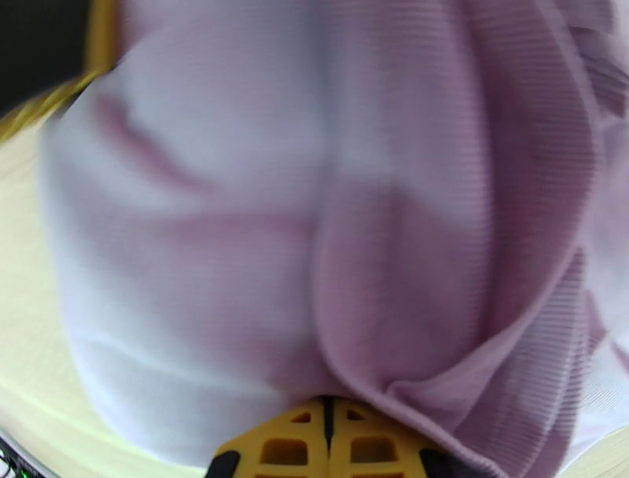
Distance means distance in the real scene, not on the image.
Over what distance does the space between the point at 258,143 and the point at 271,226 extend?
0.069 feet

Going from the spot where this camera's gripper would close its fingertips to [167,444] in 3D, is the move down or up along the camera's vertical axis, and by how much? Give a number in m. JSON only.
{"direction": "down", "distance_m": 0.031}

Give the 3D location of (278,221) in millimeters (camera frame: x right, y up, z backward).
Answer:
(-12, 7, -81)

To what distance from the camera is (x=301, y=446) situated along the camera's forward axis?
0.068 m

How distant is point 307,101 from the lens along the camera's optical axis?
74 mm

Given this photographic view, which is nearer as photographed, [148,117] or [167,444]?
[148,117]

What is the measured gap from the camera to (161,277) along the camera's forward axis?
85mm

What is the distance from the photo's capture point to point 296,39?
0.227ft

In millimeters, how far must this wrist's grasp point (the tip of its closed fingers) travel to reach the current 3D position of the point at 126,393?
81

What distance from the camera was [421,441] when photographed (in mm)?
64

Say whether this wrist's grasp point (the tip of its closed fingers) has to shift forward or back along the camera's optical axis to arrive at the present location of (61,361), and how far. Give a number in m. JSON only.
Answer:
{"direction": "forward", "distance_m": 0.017}

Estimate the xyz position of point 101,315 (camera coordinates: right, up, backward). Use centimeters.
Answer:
(-7.7, -2.3, -9.0)

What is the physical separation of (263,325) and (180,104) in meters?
0.063

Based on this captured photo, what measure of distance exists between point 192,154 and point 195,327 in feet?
0.158

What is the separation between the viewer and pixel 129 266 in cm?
8.5

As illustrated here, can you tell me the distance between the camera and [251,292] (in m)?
0.086

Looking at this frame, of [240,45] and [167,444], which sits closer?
[240,45]

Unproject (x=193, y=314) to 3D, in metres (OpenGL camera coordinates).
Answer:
(-0.038, -0.019, -0.087)

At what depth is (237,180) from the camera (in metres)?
0.078

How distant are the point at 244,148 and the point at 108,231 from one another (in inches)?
1.96

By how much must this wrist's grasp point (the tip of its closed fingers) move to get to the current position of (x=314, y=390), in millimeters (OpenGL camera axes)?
(-6, 7, -1)

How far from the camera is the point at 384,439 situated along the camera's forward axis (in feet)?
0.221

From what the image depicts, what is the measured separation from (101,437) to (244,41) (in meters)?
0.184

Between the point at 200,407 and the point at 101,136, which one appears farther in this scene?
the point at 200,407
